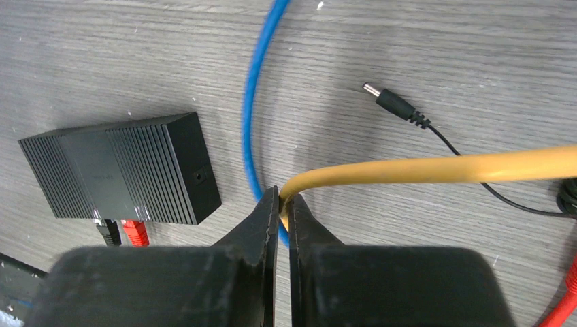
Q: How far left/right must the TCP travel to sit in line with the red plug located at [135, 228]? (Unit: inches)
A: 4.5 left
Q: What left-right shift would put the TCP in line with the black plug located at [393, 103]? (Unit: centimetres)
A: 5.1 right
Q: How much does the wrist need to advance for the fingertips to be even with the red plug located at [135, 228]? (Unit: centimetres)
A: 2.1
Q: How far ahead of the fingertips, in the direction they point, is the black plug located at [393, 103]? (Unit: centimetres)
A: 2.7
